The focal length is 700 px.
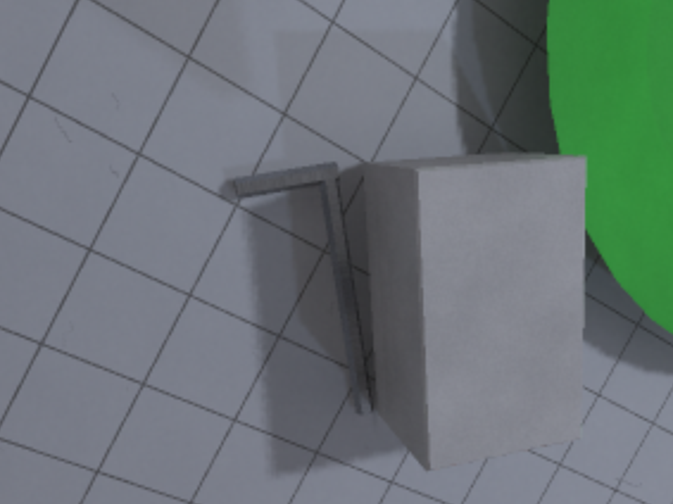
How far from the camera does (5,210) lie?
0.19 m

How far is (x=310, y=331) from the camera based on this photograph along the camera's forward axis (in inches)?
8.38

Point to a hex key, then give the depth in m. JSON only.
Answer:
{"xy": [338, 257], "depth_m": 0.206}

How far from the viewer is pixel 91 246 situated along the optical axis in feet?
0.64

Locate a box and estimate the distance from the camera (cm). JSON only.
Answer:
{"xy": [476, 303], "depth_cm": 17.6}

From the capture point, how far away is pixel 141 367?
20.2cm

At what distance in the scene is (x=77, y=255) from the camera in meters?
0.19

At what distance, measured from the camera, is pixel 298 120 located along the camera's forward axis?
202 mm

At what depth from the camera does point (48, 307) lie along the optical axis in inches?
7.62

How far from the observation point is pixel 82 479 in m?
0.20
